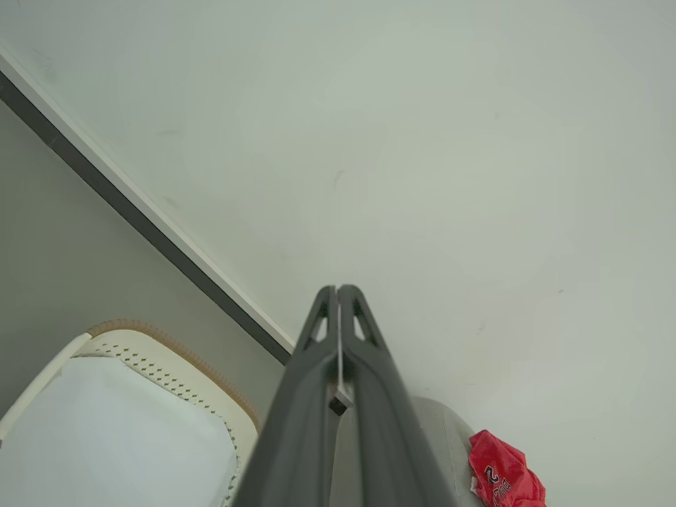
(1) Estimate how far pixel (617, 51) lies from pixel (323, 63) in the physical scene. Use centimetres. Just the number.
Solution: 37.6
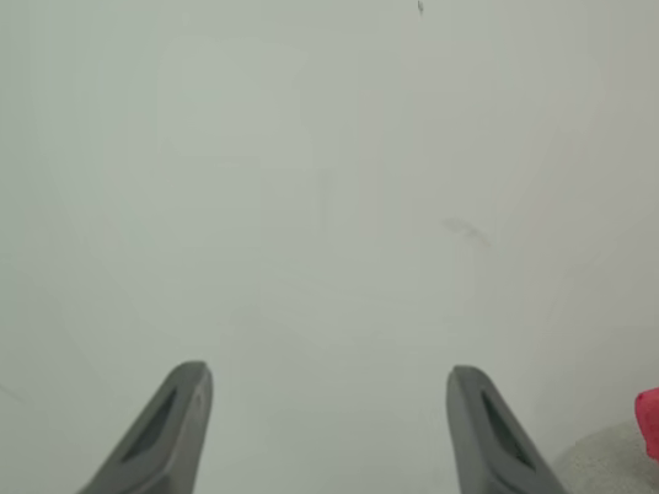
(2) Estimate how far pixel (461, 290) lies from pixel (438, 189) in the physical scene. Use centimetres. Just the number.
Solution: 8.2
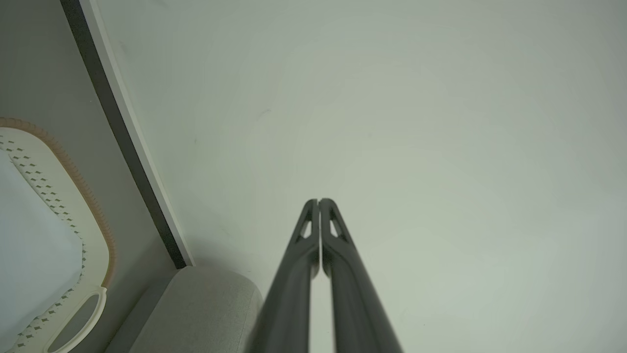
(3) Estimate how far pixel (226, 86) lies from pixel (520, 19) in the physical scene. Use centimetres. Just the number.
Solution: 58.5
